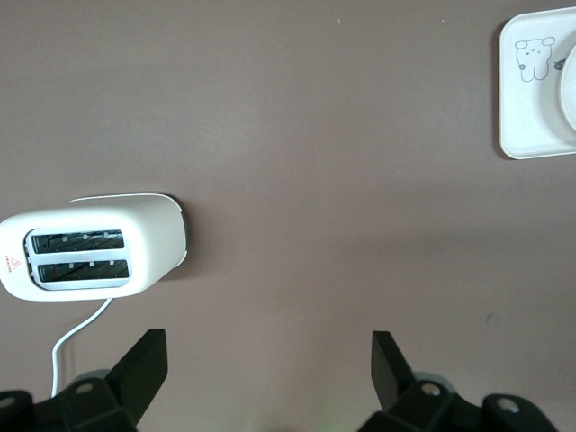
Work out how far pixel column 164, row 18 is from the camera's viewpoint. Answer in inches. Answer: about 22.0 inches
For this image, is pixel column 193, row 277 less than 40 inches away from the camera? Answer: yes
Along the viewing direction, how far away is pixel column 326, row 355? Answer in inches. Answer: about 25.9 inches
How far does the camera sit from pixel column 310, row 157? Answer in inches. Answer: about 23.3 inches
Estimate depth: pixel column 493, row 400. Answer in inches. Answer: about 3.9 inches
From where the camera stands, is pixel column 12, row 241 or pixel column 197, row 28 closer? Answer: pixel column 12, row 241
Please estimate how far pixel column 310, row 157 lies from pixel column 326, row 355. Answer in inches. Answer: about 14.5 inches
